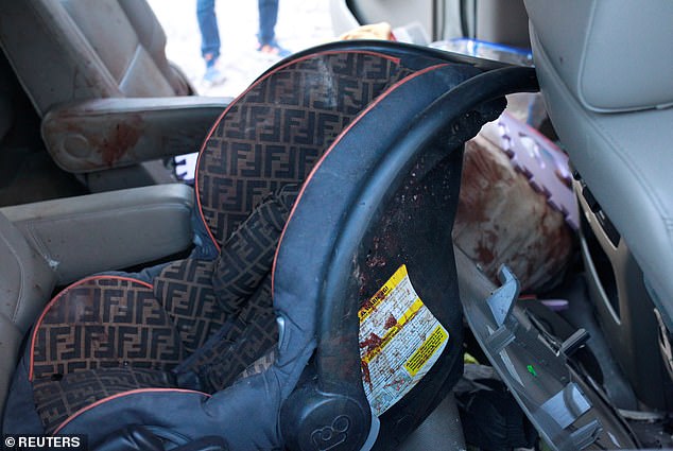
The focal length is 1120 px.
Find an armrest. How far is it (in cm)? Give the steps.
Position in the image: (126, 131)
Edges: (46, 141), (228, 103)
Apparent span = sqrt((228 - 46)**2 + (141 - 103)**2) = 186 px
Real span ~ 30.2 cm
Depth = focal length * real span / apparent span = 1120 * 30.2 / 186 = 181.8 cm
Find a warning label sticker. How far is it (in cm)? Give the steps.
Position in the image: (397, 342)
Edges: (382, 413), (406, 266)
Apparent span = sqrt((406 - 382)**2 + (413 - 266)**2) = 149 px
Real span ~ 16.6 cm
Depth = focal length * real span / apparent span = 1120 * 16.6 / 149 = 124.8 cm
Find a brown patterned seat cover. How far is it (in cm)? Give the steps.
Position in the image: (226, 287)
Edges: (57, 430), (366, 51)
Apparent span = sqrt((366 - 57)**2 + (430 - 51)**2) = 489 px
Real span ~ 63.9 cm
Depth = focal length * real span / apparent span = 1120 * 63.9 / 489 = 146.4 cm
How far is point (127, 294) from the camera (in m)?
1.496
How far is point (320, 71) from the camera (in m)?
1.370
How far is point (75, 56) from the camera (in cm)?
182.8
